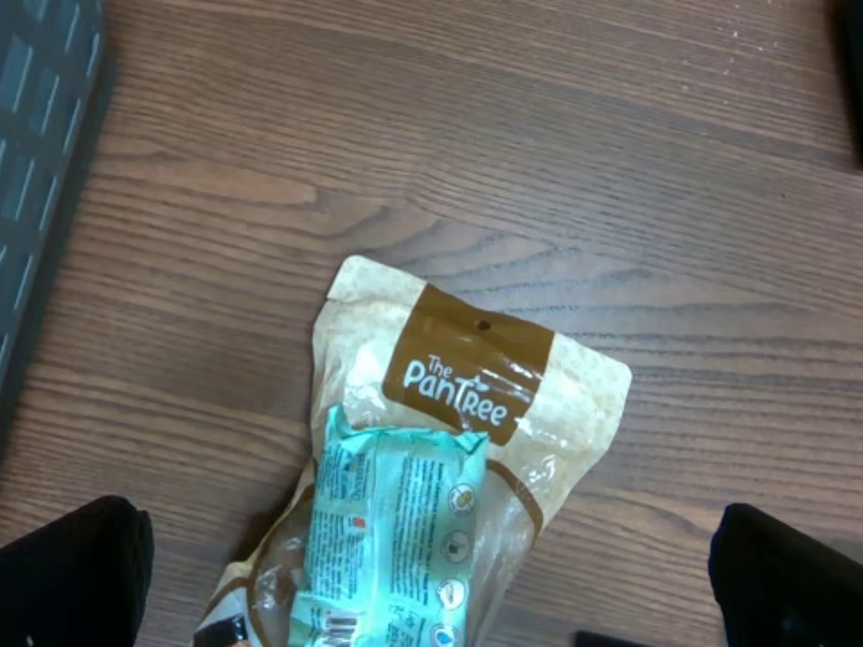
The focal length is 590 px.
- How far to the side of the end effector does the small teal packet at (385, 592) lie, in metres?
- left 0.014 meters
